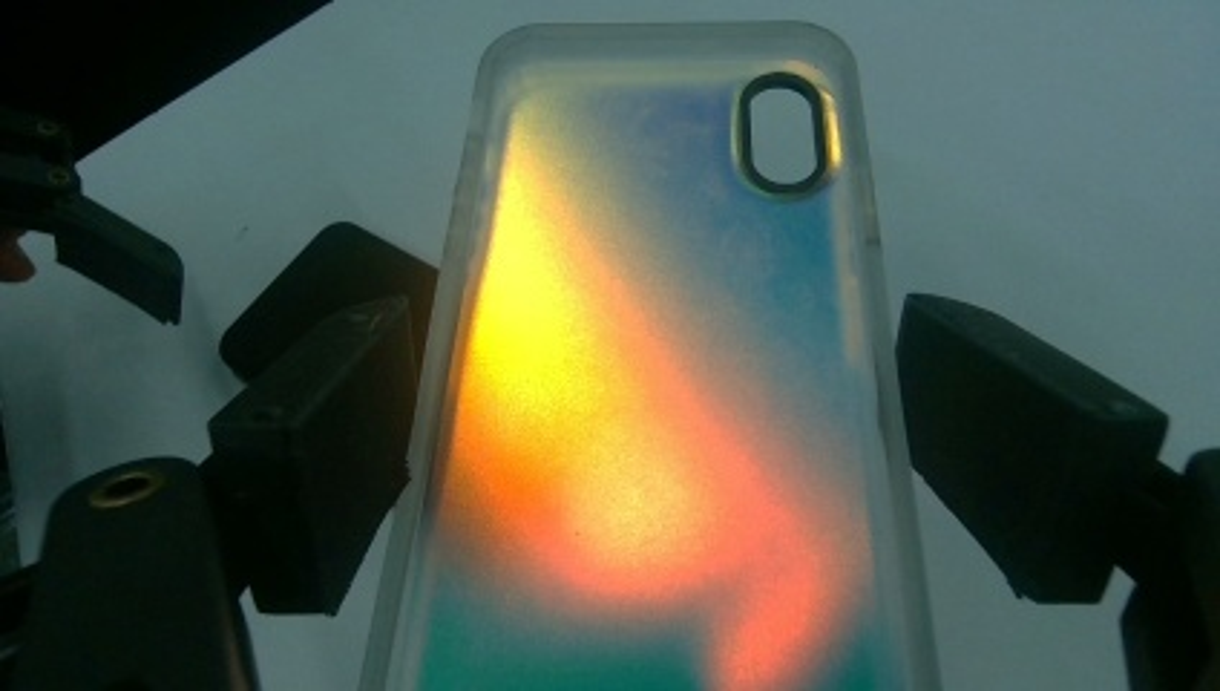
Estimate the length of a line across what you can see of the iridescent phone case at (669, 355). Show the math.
Real size ≈ 6.9 cm
Endpoints: (430, 355), (890, 355)
Size in the image = 890 - 430 = 460 px
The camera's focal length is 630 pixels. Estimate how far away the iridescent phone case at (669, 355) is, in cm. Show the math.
Distance from the camera = focal length × real size / size in the image = 630 × 6.9 / 460 = 9.4 cm
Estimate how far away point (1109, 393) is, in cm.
6.9
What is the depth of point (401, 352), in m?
0.089
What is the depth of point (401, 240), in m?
0.272
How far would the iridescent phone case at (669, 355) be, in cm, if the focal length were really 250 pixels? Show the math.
Distance from the camera = focal length × real size / size in the image = 250 × 6.9 / 460 = 3.8 cm
